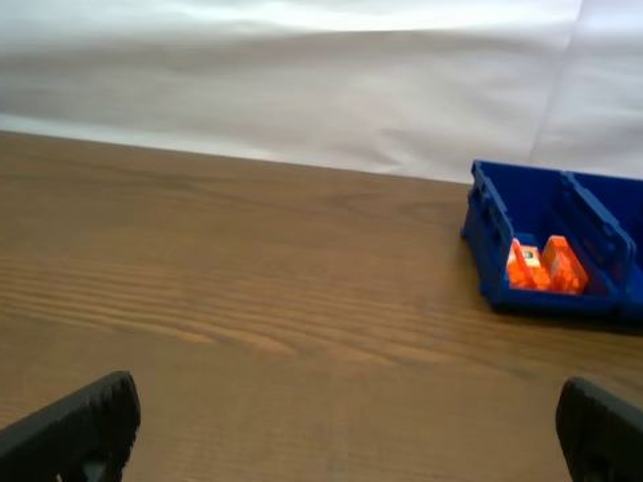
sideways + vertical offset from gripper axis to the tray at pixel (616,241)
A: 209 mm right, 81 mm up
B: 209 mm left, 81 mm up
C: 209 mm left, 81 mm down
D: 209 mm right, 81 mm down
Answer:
D
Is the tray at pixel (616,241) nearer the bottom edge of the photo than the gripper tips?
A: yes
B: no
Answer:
B
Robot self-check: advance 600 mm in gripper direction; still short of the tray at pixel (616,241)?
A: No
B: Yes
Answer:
A
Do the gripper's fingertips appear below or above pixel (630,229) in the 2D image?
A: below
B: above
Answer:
A
